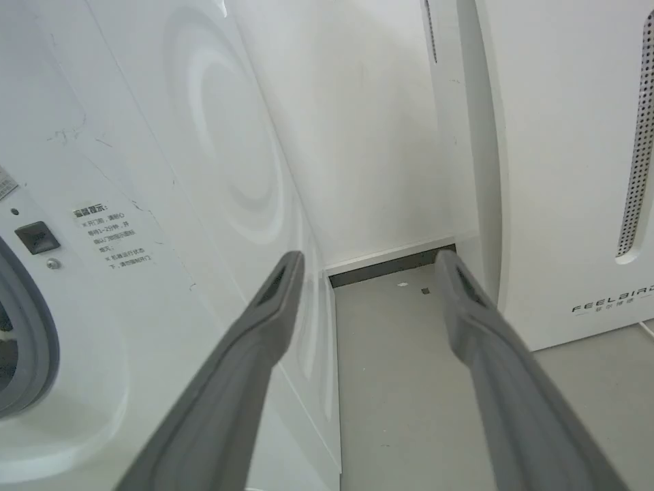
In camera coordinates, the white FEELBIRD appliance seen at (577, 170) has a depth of 14.1 inches.
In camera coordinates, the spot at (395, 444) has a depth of 20.4 inches.
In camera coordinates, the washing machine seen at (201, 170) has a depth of 12.4 inches.
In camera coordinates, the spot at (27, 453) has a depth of 15.7 inches.
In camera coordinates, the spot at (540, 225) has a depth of 15.7 inches.
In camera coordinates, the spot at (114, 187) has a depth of 8.6 inches.
